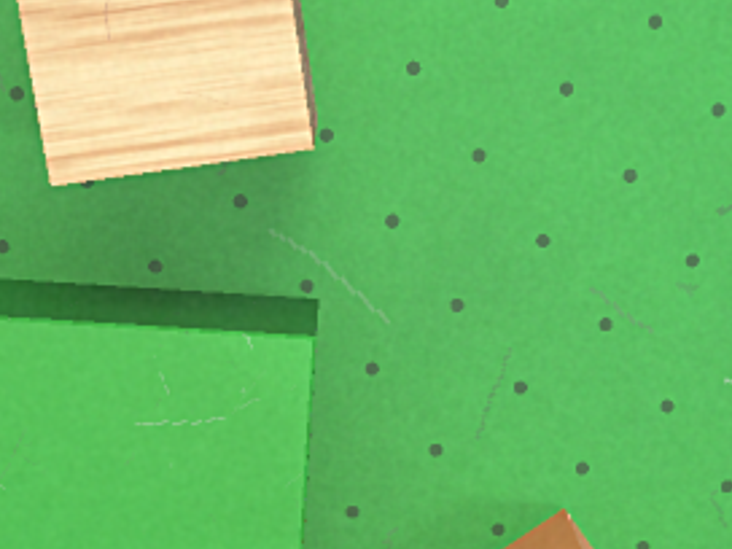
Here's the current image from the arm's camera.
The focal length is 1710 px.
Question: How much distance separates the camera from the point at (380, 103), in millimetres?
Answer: 228

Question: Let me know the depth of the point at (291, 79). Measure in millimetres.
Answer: 188

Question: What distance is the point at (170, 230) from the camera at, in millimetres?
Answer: 230

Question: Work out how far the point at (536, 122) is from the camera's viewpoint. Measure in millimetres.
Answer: 228

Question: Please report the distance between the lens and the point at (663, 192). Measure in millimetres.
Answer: 230

